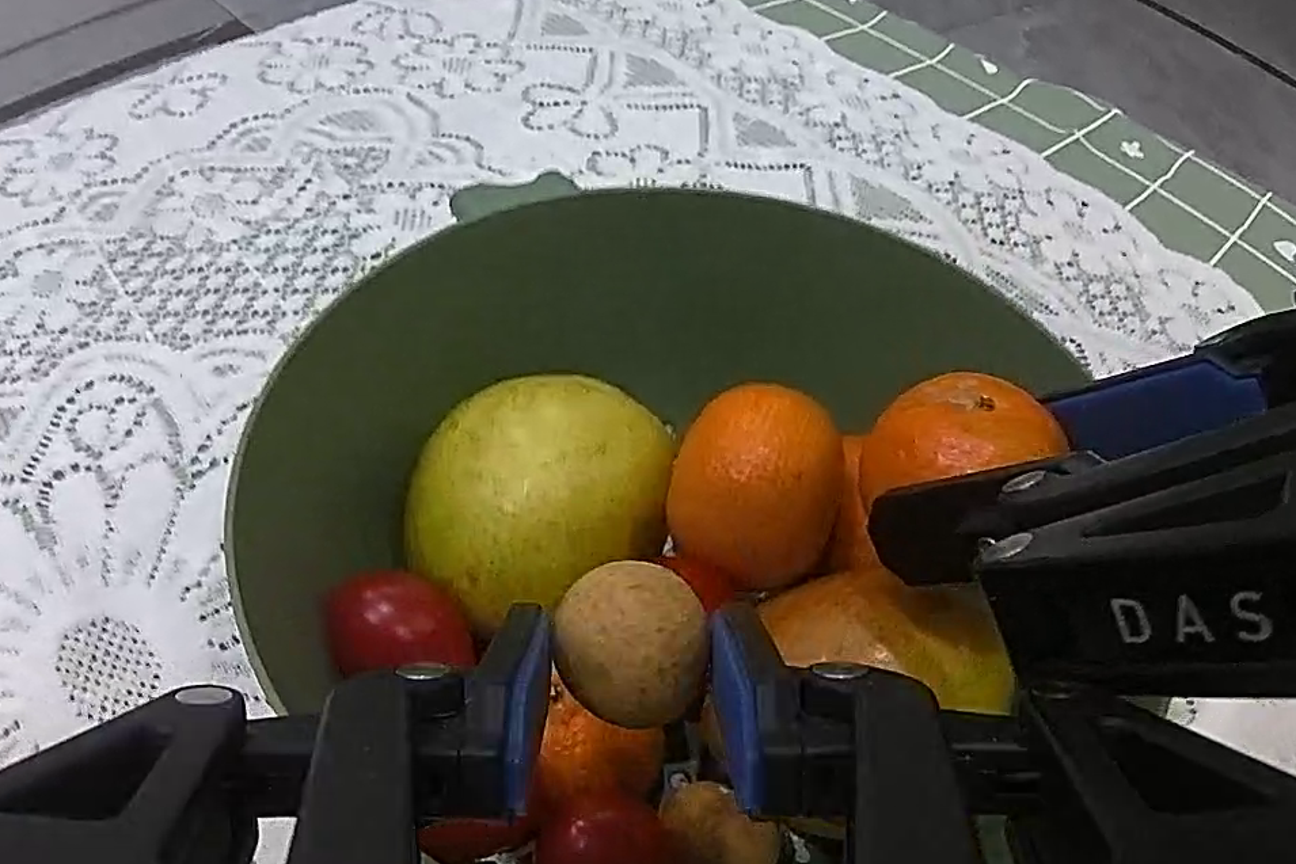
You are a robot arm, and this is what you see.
Switching sharp focus from the orange at (753, 490) to the small round brownish-yellow fruit at (624, 624), should the focus distance move farther or nearer?
Answer:
nearer
If someone said the orange at (753, 490) is farther from the camera than the small round brownish-yellow fruit at (624, 624), would they be right or wrong?
Answer:
right
